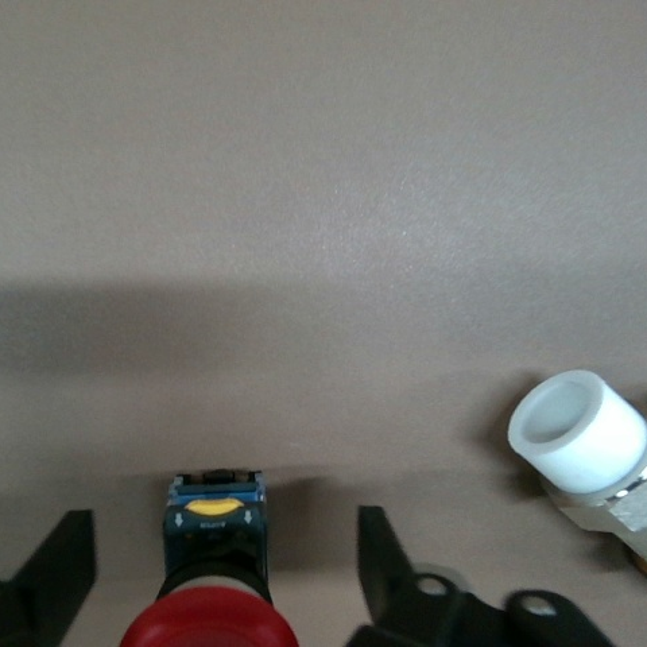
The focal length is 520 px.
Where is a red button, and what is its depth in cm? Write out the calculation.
Pixel: (204, 616)
Opposite edges: (138, 616), (282, 616)
Span in the image = 282 - 138 = 144 px
Real span ≈ 3.1 cm
Depth = focal length * real span / span in the image = 520 * 3.1 / 144 = 11.2 cm
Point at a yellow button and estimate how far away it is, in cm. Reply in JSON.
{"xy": [204, 506], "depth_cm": 15.0}
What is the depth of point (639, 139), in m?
0.184
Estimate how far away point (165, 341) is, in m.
0.181
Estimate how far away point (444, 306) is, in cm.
18.5
